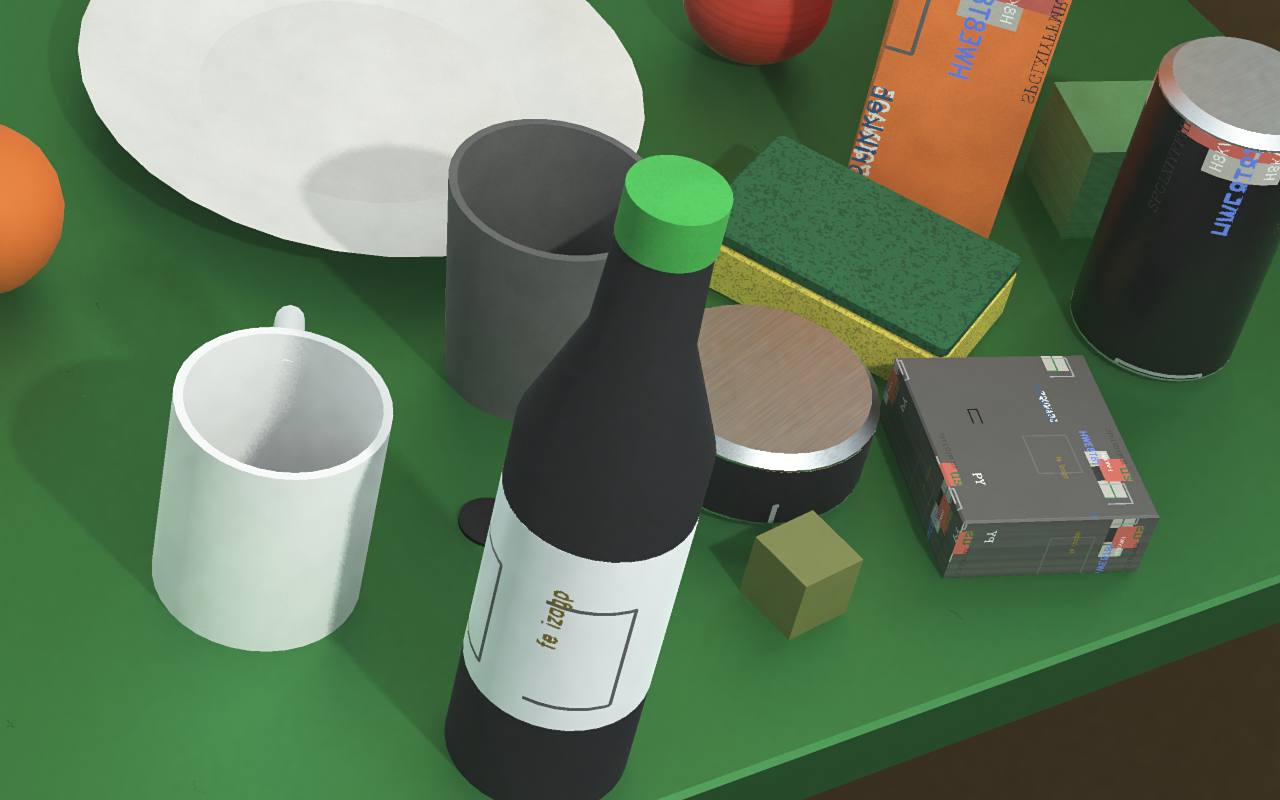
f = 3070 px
Query: Estimate the camera's range to the bottle at (595,510). Give it in centimetres.
Result: 88 centimeters
Query: Not the pixel distance, the real one: how far is the plate at (343,102) from the can at (1188,215), in centimetres?
Result: 33 centimeters
Query: What is the distance between the camera and point (1089,572), in centimetres?
Result: 109 centimeters
Query: Give me the depth of point (700,142). Give it in centimetres.
Result: 124 centimeters
Query: What's the camera depth reading for the can at (1188,215), in centimetres?
Result: 113 centimeters
Query: Depth check: which is nearer the camera, the cube at (800,574) or the plate at (343,102)?
Result: The cube
